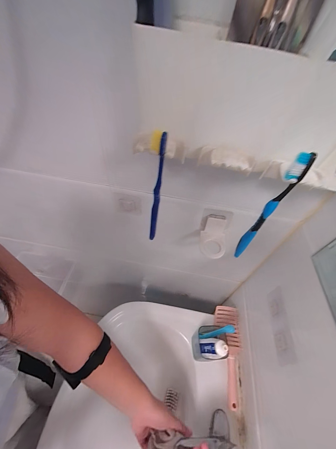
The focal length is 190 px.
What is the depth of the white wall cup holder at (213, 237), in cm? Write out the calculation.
Edges: (214, 215), (211, 259)
Real size parallel to the image plane ~ 9.1 cm
Size in pixels = sqrt((214 - 211)**2 + (259 - 215)**2) = 44 px
Depth = focal length * real size / size in pixels = 190 * 9.1 / 44 = 39.3 cm
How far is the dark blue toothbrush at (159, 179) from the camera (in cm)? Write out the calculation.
Edges: (164, 131), (151, 240)
Real size parallel to the image plane ~ 14.5 cm
Size in pixels = sqrt((164 - 151)**2 + (240 - 131)**2) = 110 px
Depth = focal length * real size / size in pixels = 190 * 14.5 / 110 = 25.0 cm
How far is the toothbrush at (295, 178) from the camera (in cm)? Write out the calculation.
Edges: (310, 152), (236, 258)
Real size parallel to the image plane ~ 16.6 cm
Size in pixels = sqrt((310 - 236)**2 + (258 - 152)**2) = 129 px
Depth = focal length * real size / size in pixels = 190 * 16.6 / 129 = 24.4 cm
